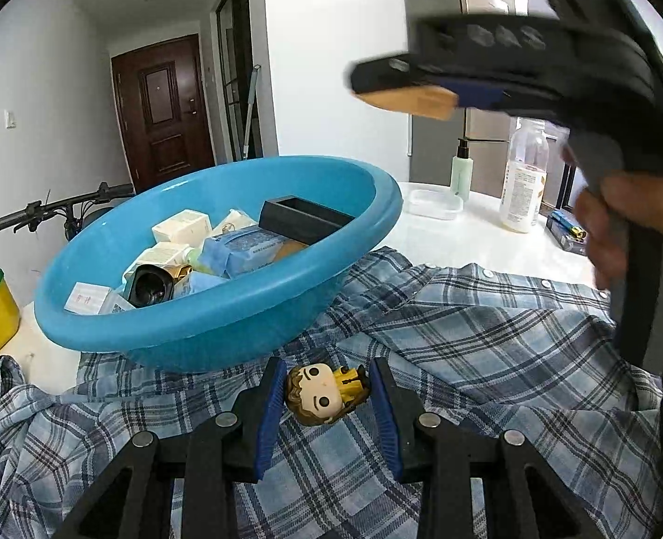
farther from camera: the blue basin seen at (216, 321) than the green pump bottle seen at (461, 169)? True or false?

false

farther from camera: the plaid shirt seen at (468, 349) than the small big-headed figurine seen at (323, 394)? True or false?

true

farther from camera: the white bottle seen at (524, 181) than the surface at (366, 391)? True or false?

true

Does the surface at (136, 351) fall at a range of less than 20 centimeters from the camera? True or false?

true

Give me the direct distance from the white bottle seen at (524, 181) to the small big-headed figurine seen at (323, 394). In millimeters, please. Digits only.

402

